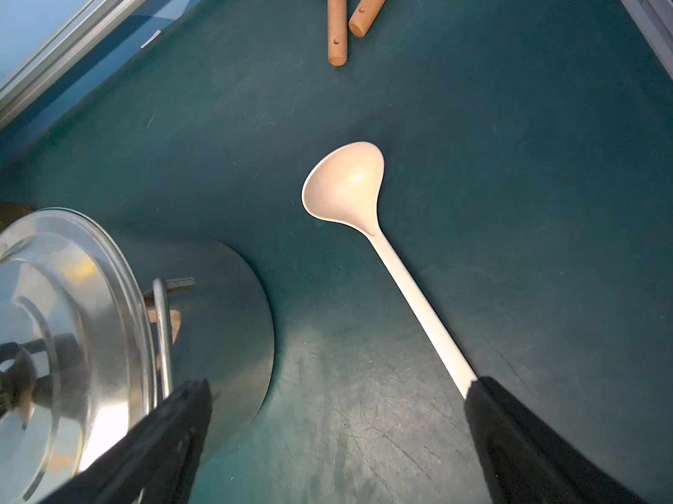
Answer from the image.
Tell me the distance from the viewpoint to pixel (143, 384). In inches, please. From the viewpoint of this photo, pixel (143, 384) is 7.6 in away.
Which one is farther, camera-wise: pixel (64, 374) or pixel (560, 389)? From the camera's viewpoint, the farther of pixel (64, 374) and pixel (560, 389) is pixel (560, 389).
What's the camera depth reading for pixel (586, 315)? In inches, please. The distance from the camera to pixel (586, 315) is 9.8 in.
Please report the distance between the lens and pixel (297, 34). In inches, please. From the lens, pixel (297, 34) is about 14.3 in away.
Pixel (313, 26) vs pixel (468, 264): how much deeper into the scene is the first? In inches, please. The difference in camera distance, pixel (313, 26) minus pixel (468, 264), is 3.0 in.
